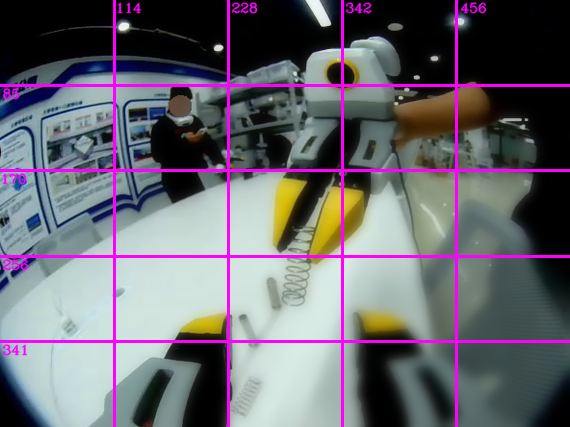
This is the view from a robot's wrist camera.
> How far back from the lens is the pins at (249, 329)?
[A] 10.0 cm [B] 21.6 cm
B
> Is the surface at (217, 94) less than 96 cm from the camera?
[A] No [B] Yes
A
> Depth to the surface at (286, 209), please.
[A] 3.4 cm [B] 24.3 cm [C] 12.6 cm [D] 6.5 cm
C
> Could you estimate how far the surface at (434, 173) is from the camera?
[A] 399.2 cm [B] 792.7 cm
A
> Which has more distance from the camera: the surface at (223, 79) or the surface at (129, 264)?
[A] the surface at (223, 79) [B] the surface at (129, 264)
A
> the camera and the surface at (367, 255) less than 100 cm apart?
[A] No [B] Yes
B
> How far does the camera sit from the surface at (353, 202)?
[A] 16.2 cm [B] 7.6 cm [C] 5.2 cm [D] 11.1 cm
D
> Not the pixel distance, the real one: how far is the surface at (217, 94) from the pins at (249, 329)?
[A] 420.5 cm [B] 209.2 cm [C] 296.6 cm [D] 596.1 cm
C
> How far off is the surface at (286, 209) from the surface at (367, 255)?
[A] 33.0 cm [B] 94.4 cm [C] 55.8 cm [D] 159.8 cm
A
